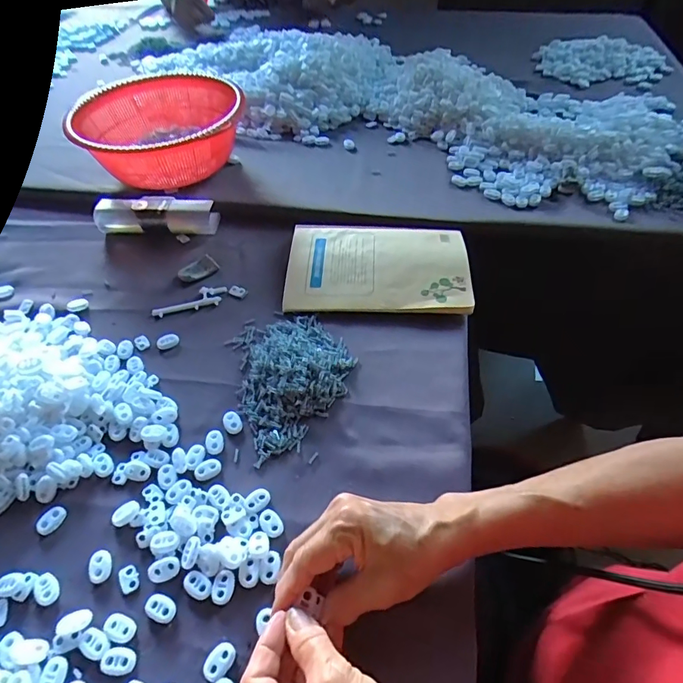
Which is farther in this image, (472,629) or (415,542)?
(472,629)

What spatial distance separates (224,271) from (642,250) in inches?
20.23

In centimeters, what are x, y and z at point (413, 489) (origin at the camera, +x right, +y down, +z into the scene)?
(6.1, 12.5, 38.6)

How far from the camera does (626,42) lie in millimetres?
1011

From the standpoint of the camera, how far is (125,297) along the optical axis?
21.63 inches

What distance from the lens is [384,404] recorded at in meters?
0.431

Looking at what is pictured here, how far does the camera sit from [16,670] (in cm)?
30.3

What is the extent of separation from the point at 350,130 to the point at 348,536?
0.680 meters

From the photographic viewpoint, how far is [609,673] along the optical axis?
0.268 metres

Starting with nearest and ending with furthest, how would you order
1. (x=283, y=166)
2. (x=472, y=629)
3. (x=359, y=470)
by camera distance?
(x=472, y=629) → (x=359, y=470) → (x=283, y=166)

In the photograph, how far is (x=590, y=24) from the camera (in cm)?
96.1

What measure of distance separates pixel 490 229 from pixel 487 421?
1.808 feet

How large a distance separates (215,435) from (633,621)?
33.3 cm

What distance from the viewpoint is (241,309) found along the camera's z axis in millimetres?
520

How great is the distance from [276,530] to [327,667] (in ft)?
0.427

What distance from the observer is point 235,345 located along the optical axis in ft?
1.592

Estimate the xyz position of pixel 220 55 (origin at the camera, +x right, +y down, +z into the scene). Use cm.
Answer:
(-23.7, -55.8, 89.2)

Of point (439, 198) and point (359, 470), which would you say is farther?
point (439, 198)

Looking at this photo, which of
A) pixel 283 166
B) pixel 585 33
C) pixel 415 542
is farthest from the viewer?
pixel 585 33

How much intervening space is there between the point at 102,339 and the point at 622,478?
0.496 m

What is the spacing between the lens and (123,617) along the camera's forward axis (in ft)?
1.061

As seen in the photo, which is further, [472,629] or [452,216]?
[452,216]

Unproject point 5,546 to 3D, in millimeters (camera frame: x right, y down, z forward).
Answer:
(-267, 162, 362)
